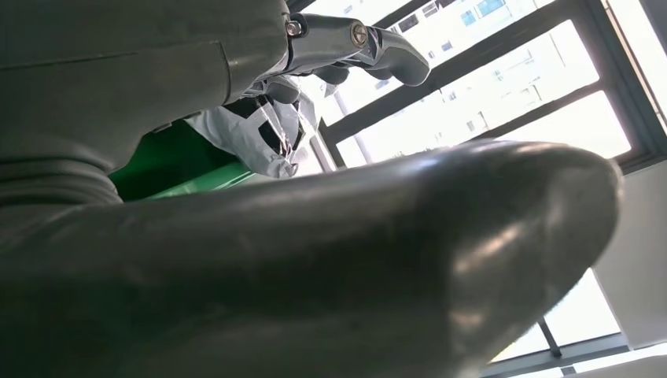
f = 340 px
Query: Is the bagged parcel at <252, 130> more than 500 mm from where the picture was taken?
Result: No
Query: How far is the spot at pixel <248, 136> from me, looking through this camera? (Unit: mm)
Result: 308
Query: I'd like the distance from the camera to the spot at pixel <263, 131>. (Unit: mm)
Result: 311
